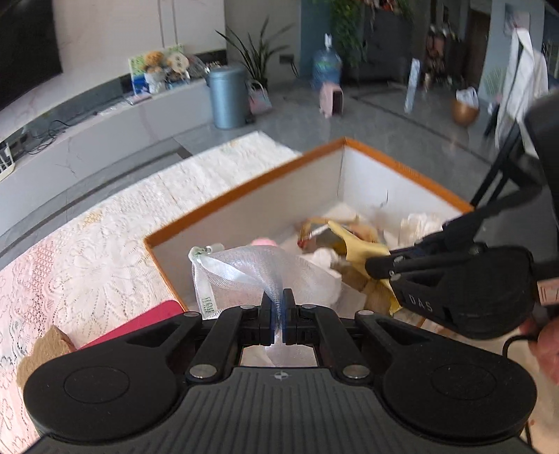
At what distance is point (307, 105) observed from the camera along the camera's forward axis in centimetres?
186.4

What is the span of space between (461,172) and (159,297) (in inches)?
64.96

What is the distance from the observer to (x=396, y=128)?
1.64m

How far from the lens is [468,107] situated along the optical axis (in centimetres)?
158.4

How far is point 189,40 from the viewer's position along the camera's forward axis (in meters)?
1.37

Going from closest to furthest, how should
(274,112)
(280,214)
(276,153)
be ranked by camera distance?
(280,214) < (276,153) < (274,112)

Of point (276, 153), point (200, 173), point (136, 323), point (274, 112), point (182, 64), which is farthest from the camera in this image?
point (274, 112)

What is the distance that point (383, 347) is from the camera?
0.07 m

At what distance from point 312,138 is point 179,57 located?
1079mm

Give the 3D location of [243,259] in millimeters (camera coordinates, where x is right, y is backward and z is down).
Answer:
(-21, -143, 15)

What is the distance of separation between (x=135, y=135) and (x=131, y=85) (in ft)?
1.33

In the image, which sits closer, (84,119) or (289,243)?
(289,243)

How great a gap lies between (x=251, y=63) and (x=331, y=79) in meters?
0.83

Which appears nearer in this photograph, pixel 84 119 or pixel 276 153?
pixel 276 153

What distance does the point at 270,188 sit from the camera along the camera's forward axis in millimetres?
284

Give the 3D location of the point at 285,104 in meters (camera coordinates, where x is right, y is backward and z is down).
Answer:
(0.038, -1.896, -1.027)

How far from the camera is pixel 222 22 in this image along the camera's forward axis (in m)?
1.41

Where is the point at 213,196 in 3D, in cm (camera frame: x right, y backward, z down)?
(-11.1, -41.8, -6.2)

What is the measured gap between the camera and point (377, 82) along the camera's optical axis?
2543 mm

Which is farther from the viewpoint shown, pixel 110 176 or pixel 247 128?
pixel 247 128

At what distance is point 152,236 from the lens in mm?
204

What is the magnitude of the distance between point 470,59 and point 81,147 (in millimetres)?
6126

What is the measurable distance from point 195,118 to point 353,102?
51.93 inches
